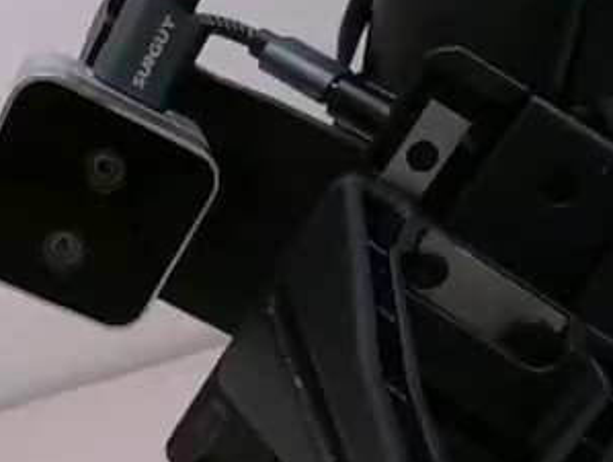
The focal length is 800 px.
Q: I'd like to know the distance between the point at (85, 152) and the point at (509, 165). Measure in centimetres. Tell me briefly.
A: The 3D distance between the point at (85, 152) and the point at (509, 165) comes to 7.8 centimetres.
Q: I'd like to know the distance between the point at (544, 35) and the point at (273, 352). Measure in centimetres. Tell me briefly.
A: The 3D distance between the point at (544, 35) and the point at (273, 352) comes to 13.0 centimetres.
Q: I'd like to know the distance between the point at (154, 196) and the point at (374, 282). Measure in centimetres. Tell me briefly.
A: The 3D distance between the point at (154, 196) and the point at (374, 282) comes to 4.9 centimetres.
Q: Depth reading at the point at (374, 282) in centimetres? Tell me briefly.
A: The range from the camera to the point at (374, 282) is 12.6 centimetres.
